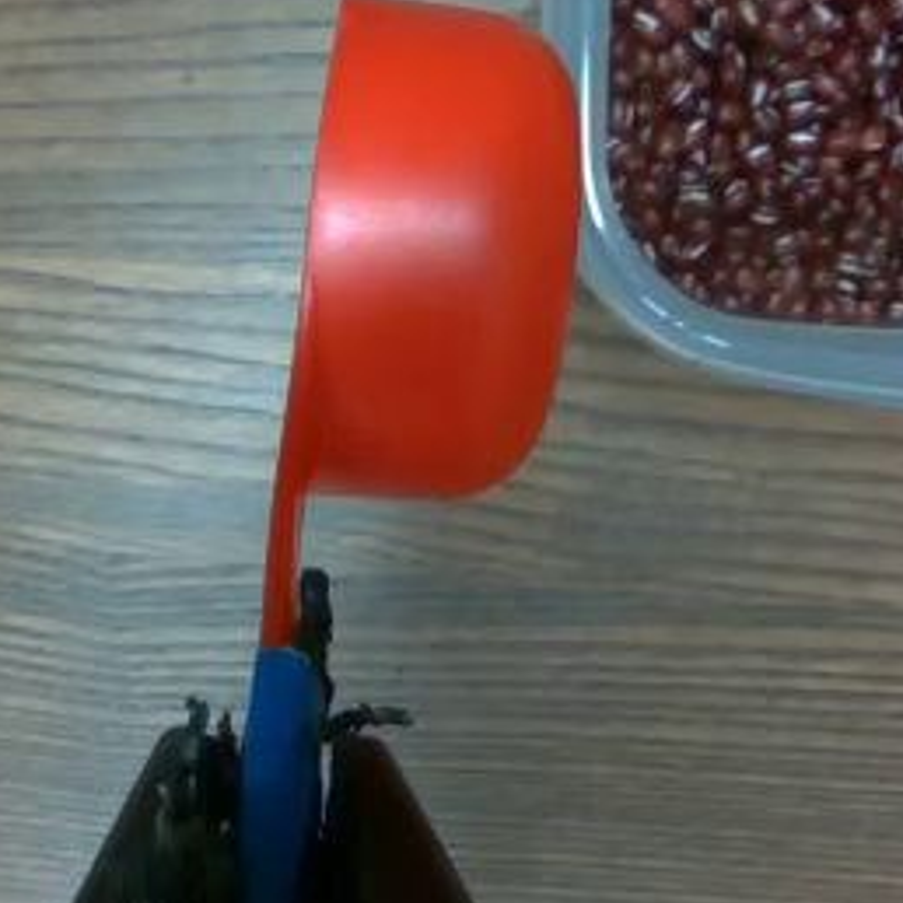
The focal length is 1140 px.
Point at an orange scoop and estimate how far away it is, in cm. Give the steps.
Position in the image: (446, 201)
Edges: (303, 318), (560, 350)
Span in pixels = √((560 − 303)² + (350 − 318)²) = 259 px
Real span ≈ 2.8 cm
Distance from the camera = focal length × real span / span in pixels = 1140 × 2.8 / 259 = 12.3 cm
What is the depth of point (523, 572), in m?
0.274
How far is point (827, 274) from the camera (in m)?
0.234
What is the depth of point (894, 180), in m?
0.234
